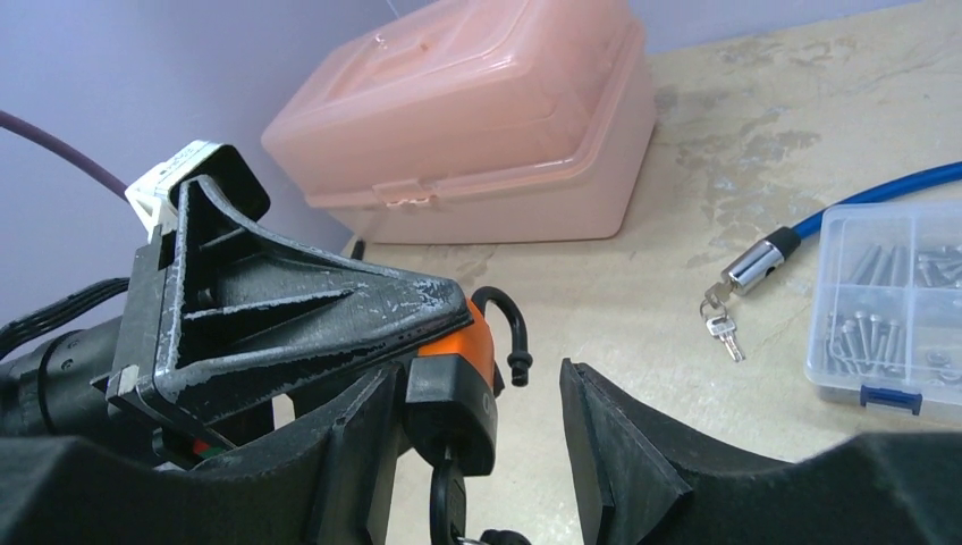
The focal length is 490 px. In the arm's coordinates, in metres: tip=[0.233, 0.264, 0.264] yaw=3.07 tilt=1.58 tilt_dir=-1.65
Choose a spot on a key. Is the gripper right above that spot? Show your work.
Key: at (723, 328)
Going straight down, the gripper lands at: (483, 366)
Error right in the image ~ 0.066 m
Error up in the image ~ 0.151 m
Image right, in the arm's axes = (cos(yaw), sin(yaw)) = (cos(3.07), sin(3.07)) = (-0.997, 0.072)
Image up, in the arm's axes = (-sin(yaw), cos(yaw)) = (-0.072, -0.997)
Move = error right * image right + error up * image up = 0.066 * (-0.997, 0.072) + 0.151 * (-0.072, -0.997) = (-0.077, -0.146) m
New position = tip + move = (0.233, 0.264) + (-0.077, -0.146) = (0.156, 0.118) m
Distance to move = sqrt((-0.077)**2 + (-0.146)**2) = 0.165 m
Lined up (within 0.02 m)? 0.165 >= 0.02, so no
